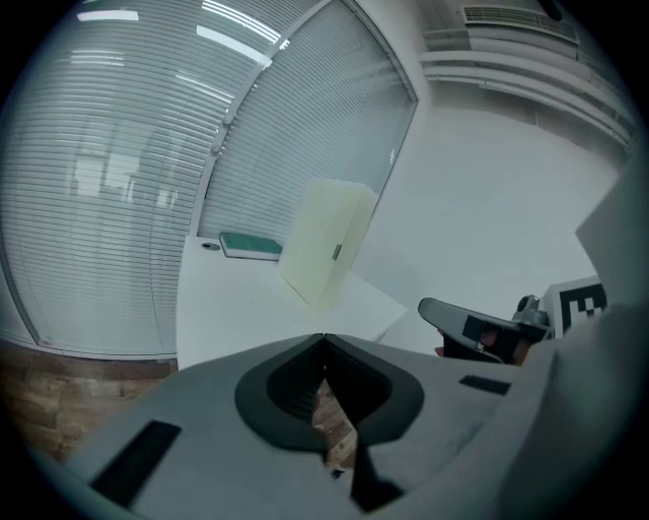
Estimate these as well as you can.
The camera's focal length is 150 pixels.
Say the depth of pixel (363, 244). Use cm. 123.9cm
What's the distance to pixel (453, 190) from the camera position? Use cm. 82.0cm
Pixel (403, 333) to pixel (453, 190), how far? Use cm. 109.0cm
